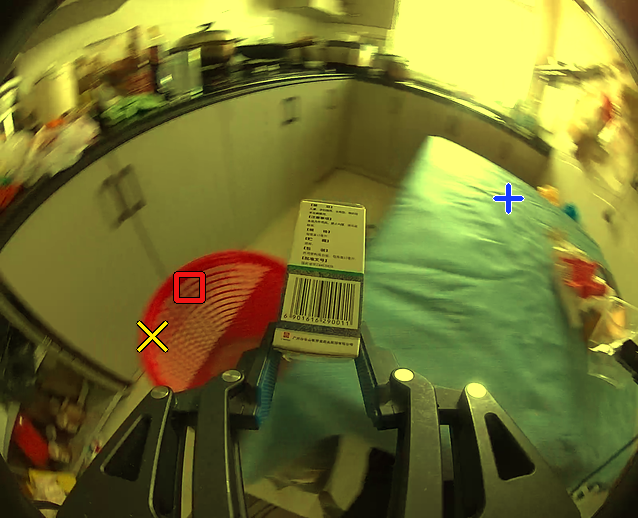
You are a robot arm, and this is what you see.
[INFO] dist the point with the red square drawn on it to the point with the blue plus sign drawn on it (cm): 60.5
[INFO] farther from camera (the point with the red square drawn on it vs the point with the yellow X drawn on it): point with the red square drawn on it
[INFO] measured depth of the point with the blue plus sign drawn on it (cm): 38.8
